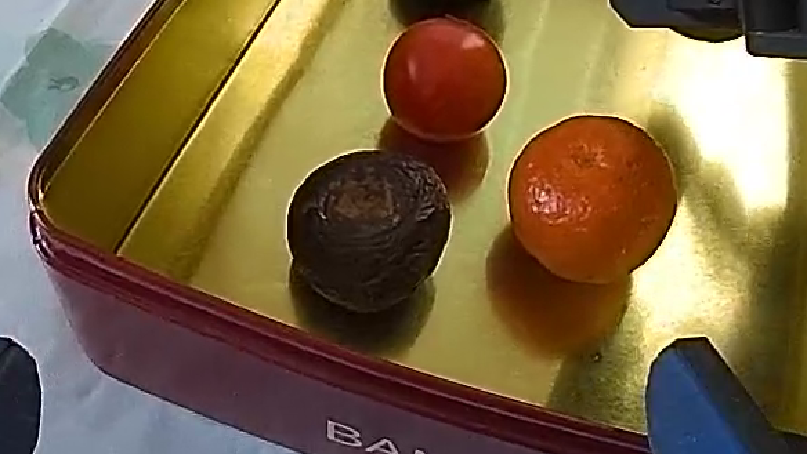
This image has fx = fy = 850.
From the camera's view, compared with the dark wrinkled fruit at <368, 221>, is the smaller orange at <592, 182> right or left?
=> right
Is the dark wrinkled fruit at <368, 221> narrow enough to fit in a gripper that opens to 0.01 metres?
=> no
